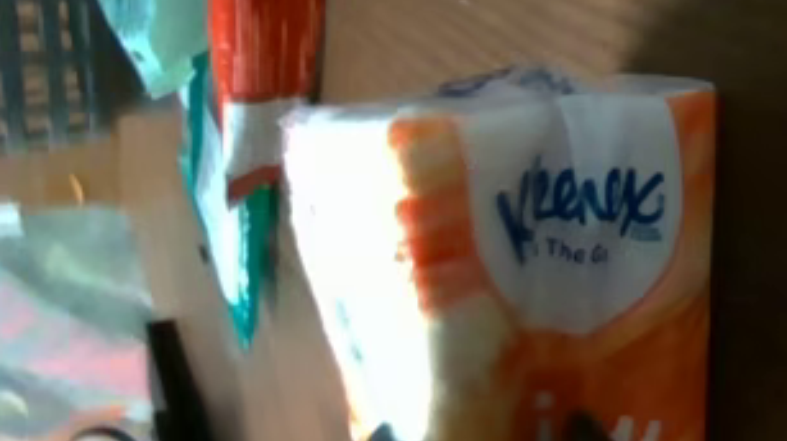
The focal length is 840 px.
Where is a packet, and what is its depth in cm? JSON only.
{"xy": [506, 198], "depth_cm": 7.7}
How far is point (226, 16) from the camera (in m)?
0.224
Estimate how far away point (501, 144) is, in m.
0.076
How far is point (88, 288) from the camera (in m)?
0.956
